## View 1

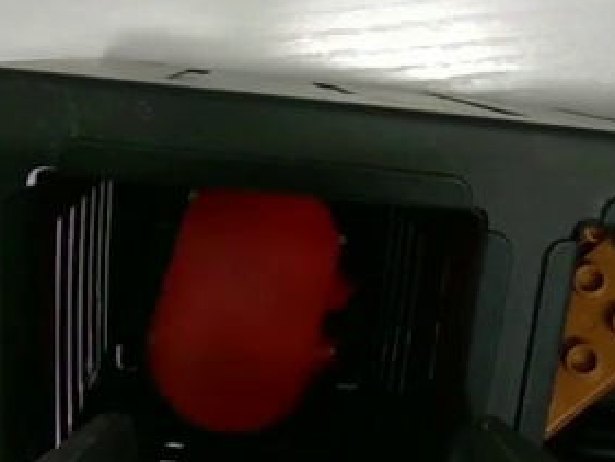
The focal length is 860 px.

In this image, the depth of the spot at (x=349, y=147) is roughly 14.4cm.
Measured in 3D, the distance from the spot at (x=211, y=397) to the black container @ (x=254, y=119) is 8.3cm.
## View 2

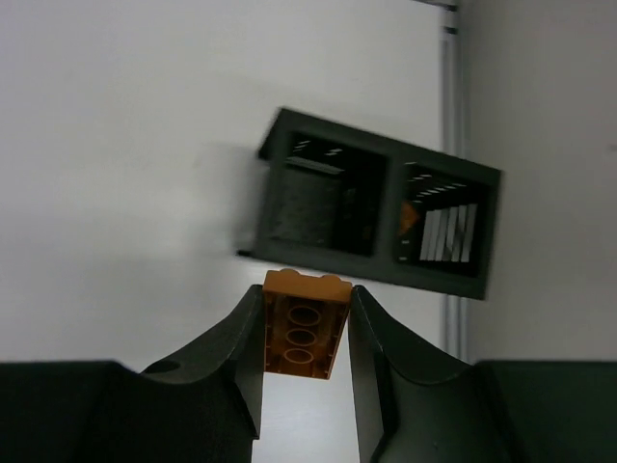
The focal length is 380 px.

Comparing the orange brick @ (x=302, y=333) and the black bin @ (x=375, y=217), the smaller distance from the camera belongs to the orange brick.
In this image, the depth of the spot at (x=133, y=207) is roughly 34.7cm.
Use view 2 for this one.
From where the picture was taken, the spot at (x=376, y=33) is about 42.2cm away.
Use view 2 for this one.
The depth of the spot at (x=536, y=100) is 40.9cm.
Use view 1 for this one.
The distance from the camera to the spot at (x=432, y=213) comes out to 17.5cm.
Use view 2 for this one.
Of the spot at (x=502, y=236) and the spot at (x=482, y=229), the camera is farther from the spot at (x=502, y=236).
